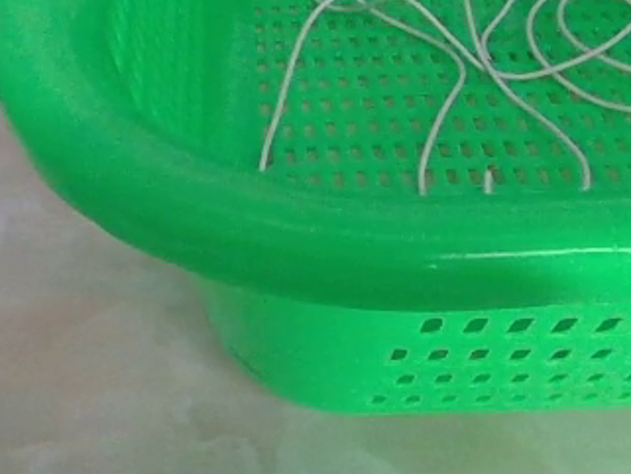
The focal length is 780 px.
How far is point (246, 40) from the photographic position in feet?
0.883

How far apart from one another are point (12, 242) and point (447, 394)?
12.6 cm

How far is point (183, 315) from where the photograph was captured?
0.198 metres

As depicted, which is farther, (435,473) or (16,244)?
(16,244)

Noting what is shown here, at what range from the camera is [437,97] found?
0.256 m

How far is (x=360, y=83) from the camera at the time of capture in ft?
0.855

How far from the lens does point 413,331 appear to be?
133 millimetres

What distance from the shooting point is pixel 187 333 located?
0.640 feet

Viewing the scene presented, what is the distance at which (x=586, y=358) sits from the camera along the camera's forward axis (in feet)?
0.487

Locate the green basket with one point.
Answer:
(187, 136)

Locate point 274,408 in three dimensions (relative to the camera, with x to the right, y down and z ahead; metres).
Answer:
(-0.010, 0.040, 0.182)

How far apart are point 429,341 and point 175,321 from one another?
8.2 cm

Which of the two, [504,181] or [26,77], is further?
[504,181]

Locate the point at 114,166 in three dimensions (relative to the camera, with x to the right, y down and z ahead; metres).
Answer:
(-0.025, -0.009, 0.096)

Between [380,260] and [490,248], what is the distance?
12mm

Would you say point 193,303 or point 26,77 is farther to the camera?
point 193,303

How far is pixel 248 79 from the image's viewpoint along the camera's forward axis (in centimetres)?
25.5

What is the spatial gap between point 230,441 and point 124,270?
0.194ft
